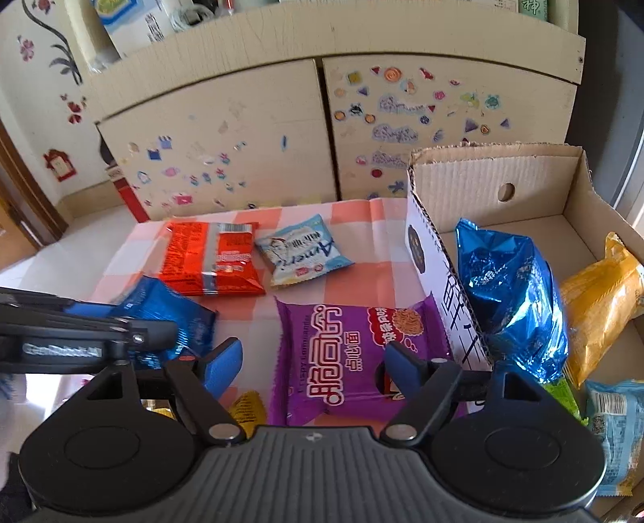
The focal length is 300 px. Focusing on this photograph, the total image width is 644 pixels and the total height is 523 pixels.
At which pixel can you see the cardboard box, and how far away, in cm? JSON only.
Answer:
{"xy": [539, 172], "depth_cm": 19.7}

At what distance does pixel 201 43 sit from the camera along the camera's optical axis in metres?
0.19

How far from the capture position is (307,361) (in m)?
0.16

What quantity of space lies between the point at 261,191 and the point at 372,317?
21.2 centimetres

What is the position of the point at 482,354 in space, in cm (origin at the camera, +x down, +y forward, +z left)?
(3.7, 12.0, -7.9)

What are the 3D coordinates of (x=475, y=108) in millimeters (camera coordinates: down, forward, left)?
(-158, 220, -153)

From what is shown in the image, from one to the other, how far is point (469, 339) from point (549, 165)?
192 millimetres

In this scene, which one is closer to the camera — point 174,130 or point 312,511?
point 312,511

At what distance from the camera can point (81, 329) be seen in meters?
0.09

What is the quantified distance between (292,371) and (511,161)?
22.6cm

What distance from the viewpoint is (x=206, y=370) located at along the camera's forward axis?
9.4 cm

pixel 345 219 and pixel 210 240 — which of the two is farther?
pixel 345 219

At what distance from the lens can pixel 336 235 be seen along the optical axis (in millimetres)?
281

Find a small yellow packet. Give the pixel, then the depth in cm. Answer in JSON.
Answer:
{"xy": [246, 410], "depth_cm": 17.5}

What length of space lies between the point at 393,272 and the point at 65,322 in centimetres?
22.2

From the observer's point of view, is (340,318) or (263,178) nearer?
(340,318)

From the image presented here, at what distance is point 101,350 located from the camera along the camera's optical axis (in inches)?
3.74

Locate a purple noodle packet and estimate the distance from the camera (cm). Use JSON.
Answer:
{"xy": [353, 354], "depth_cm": 16.4}

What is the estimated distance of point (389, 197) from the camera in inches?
12.60

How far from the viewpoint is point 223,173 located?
0.31m
